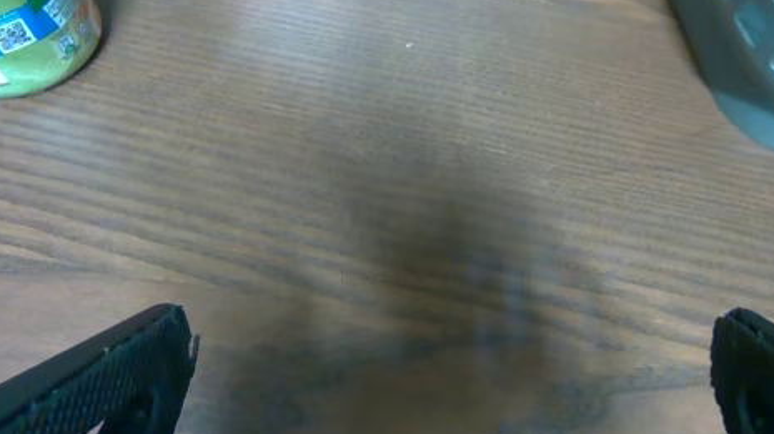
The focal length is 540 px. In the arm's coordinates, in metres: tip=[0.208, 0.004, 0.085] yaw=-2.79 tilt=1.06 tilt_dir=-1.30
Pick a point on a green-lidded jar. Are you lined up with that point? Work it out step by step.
Green-lidded jar: at (7, 22)
Going straight down, the gripper lands at: (404, 416)
Offset right in the picture ≈ -0.151 m
Offset up in the picture ≈ 0.116 m
Picture right, in the arm's axes = (cos(yaw), sin(yaw)) = (cos(-2.79), sin(-2.79)) = (-0.939, -0.344)
Picture up, in the arm's axes = (-sin(yaw), cos(yaw)) = (0.344, -0.939)
Move = offset right × picture right + offset up × picture up = -0.151 × (-0.939, -0.344) + 0.116 × (0.344, -0.939) = (0.182, -0.057) m
Goal = tip + move = (0.208, 0.004) + (0.182, -0.057) = (0.390, -0.053) m
Distance to move = √(0.182² + (-0.057)²) = 0.191 m
Lined up (within 0.02 m)? 0.191 ≥ 0.02, so no
